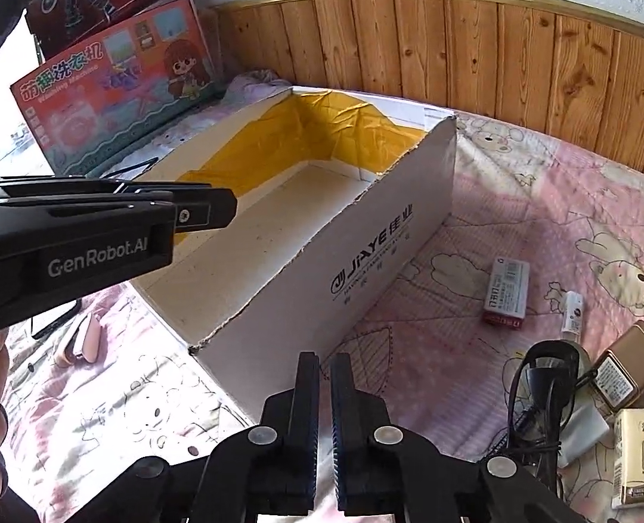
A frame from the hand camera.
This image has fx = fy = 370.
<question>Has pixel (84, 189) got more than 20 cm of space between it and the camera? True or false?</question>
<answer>false</answer>
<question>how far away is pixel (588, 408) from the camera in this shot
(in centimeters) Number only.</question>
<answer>19.6</answer>
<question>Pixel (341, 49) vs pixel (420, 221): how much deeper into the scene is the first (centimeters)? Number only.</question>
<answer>32.0</answer>
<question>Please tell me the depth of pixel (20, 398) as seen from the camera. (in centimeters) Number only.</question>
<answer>28.8</answer>
